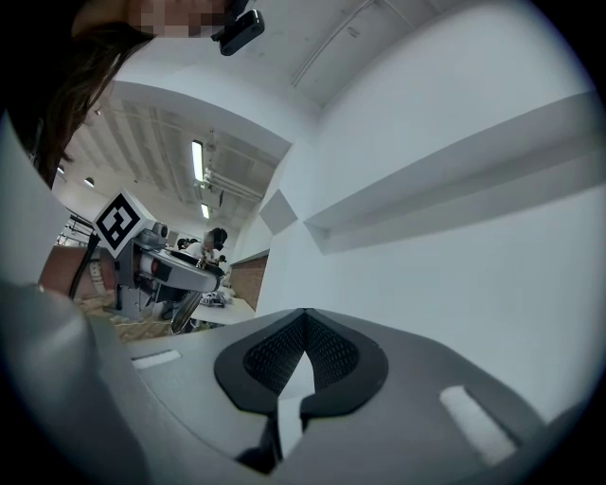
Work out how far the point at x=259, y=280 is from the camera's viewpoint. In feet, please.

roughly 5 ft

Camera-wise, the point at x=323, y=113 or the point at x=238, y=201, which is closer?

the point at x=323, y=113

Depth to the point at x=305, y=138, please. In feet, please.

roughly 3 ft

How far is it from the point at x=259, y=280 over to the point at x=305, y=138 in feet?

roughly 5 ft

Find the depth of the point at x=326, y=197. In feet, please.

roughly 2 ft

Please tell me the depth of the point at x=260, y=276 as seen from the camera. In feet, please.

roughly 6 ft

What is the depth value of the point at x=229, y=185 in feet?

roughly 9 ft

